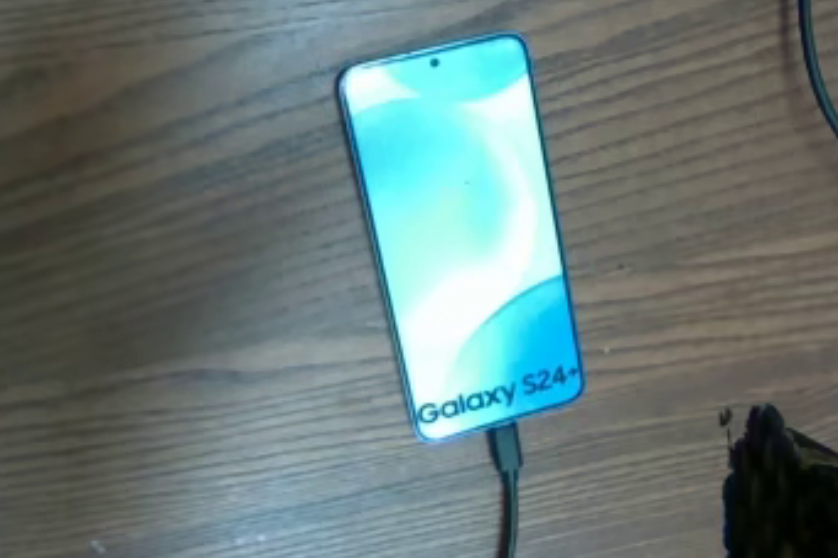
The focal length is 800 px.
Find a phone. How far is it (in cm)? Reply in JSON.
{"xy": [441, 102], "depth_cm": 30.6}
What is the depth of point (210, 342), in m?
0.314
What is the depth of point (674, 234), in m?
0.343
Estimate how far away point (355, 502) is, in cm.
33.7
